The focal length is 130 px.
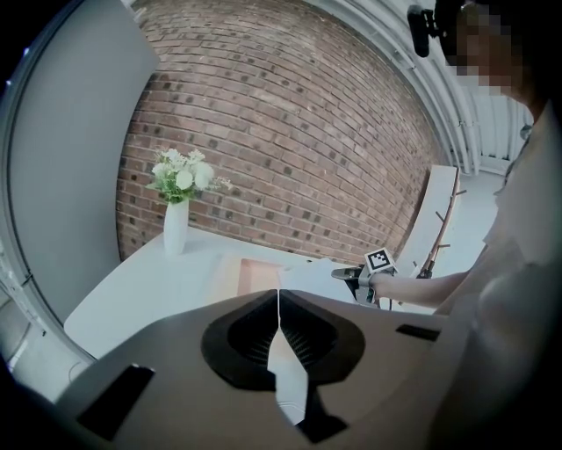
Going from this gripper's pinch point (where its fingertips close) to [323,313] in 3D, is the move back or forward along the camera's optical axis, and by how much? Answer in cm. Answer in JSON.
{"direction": "back", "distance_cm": 4.3}

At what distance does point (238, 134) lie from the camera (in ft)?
1.696

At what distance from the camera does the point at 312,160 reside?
0.631m

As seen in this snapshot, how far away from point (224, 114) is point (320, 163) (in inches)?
20.57

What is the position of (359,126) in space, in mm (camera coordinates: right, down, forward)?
(484, -593, 616)

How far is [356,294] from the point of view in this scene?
1.036 ft

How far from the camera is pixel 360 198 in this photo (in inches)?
30.51

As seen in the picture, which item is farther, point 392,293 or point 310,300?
point 392,293

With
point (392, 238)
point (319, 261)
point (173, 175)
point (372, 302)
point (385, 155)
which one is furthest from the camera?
point (392, 238)

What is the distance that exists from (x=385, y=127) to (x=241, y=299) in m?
1.198

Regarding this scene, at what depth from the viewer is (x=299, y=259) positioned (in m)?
0.707

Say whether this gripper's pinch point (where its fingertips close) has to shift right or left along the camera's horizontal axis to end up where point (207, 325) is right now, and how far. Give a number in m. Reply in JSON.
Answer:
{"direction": "left", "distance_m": 0.043}

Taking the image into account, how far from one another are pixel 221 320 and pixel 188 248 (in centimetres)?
49.4

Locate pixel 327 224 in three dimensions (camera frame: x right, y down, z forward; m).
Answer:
(0.291, 0.000, 0.777)

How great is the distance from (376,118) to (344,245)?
0.912 metres

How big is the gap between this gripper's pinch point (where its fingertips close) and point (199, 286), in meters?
0.328

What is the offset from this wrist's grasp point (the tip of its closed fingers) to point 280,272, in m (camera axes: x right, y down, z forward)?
(-0.003, 0.133, 0.390)

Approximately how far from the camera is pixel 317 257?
84.3 cm

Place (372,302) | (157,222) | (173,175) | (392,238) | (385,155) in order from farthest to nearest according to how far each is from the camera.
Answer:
1. (392,238)
2. (385,155)
3. (157,222)
4. (372,302)
5. (173,175)

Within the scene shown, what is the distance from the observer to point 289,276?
1.552ft

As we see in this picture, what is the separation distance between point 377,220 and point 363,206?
0.213 meters

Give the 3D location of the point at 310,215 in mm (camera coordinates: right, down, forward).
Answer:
(175, -49, 732)

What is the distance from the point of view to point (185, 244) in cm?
45.0

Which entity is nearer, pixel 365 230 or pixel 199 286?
pixel 199 286

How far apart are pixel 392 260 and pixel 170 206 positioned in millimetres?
636

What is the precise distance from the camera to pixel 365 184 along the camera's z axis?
0.751 metres

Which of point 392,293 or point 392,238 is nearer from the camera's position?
point 392,293
